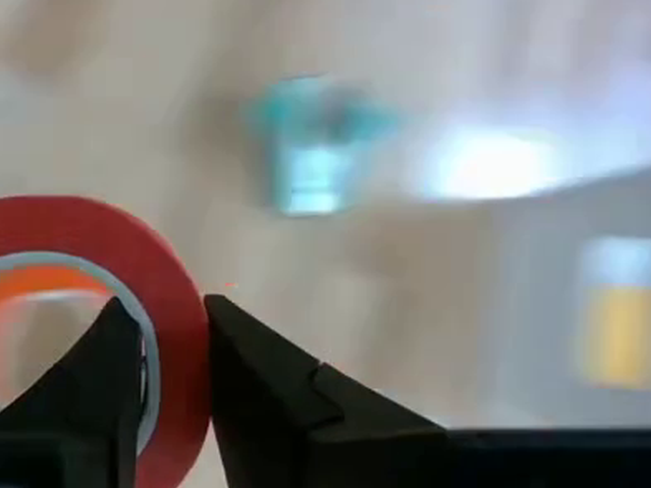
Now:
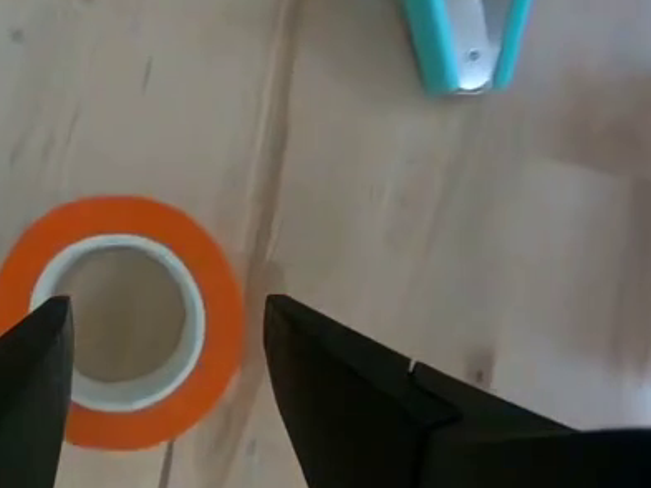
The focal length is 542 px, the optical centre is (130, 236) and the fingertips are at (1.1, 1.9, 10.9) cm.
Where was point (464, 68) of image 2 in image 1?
[298, 199]
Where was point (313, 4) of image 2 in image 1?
[203, 134]
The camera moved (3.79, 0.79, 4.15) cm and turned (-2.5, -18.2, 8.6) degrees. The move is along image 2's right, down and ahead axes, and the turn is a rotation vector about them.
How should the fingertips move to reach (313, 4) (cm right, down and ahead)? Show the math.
Match in image 1: (203, 134)
Lens distortion: small
Corrected for the turn = (203, 134) rotated by (2.5, 18.2, -8.6) degrees = (373, 73)
Shift in y = 73 - 4 = 69 px
Pixels from centre = 73 - 236 = -163 px
Depth = (focal length · move down - pixels from centre · move ahead) / shift = (542 · 0.79 - (-163) · 4.15) / 69 = (428.18 - (-676.45)) / 69 = 1104.63 / 69 = 16.0 cm
Right of the camera = (x - centre x) · depth / focal length = (313 - 130) · 16.0 / 542 = 5.4 cm
Down from the camera = (y - centre y) · depth / focal length = (4 - 236) · 16.0 / 542 = -6.8 cm
Offset = (right, down, depth) - fingertips = (5.4, -6.8, 16.0) - (1.1, 1.9, 10.9) = (4.3, -8.7, 5.1) cm
Would the fingertips close on that exact spot? no
